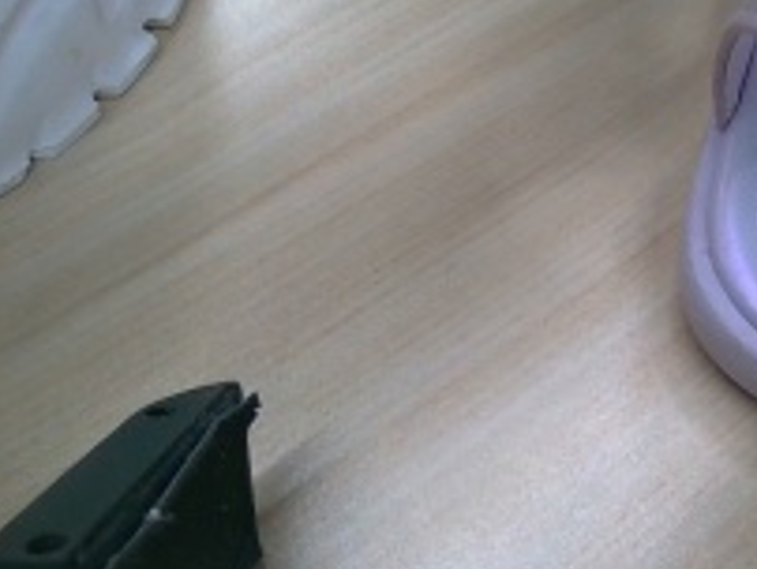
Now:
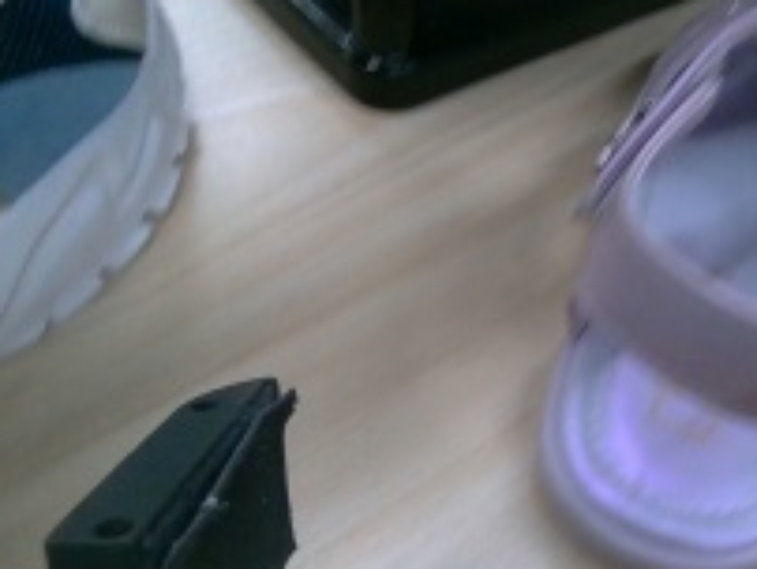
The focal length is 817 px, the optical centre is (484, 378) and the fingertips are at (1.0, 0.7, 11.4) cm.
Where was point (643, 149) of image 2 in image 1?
out of view
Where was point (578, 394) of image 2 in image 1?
[736, 197]
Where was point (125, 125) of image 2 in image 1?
out of view
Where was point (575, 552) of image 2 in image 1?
[745, 408]
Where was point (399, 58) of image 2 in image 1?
out of view
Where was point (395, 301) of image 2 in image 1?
[471, 111]
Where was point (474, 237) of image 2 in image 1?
[568, 27]
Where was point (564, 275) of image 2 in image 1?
[692, 64]
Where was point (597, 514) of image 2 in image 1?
out of view
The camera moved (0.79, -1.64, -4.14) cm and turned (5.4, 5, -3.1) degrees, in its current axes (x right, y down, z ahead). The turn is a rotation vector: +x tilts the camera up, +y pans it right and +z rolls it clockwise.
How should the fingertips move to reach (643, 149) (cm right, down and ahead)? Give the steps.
In image 1: out of view, so can't triangulate
Estimated depth ≈ 15.2 cm
Right of the camera = (x − centre x) × depth / focal length = (643 − 484) × 15.2 / 817 = 3.0 cm
Down from the camera = (y − centre y) × depth / focal length = (149 − 378) × 15.2 / 817 = -4.3 cm
Offset = (right, down, depth) − fingertips = (3.0, -4.3, 15.2) − (1.0, 0.7, 11.4) = (2.0, -5.0, 3.8) cm
Between the fingers? no
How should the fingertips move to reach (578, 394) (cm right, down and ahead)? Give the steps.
In image 1: (736, 197)
Lens distortion: small
With the camera's turn undone = (736, 197) rotated by (-5.4, -5, 3.1) degrees = (664, 291)
Shift in y = 291 − 394 = -103 px
Pixels from centre = 291 − 378 = -87 px
Depth = (focal length × move down − pixels from centre × move ahead) / shift = (817 × (-1.64) − (-87) × (-4.14)) / (-103) = (-1339.88 − 360.18) / (-103) = -1700.06 / (-103) = 16.5 cm
Right of the camera = (x − centre x) × depth / focal length = (578 − 484) × 16.5 / 817 = 1.9 cm
Down from the camera = (y − centre y) × depth / focal length = (394 − 378) × 16.5 / 817 = 0.3 cm
Offset = (right, down, depth) − fingertips = (1.9, 0.3, 16.5) − (1.0, 0.7, 11.4) = (0.9, -0.4, 5.1) cm
Between the fingers? no
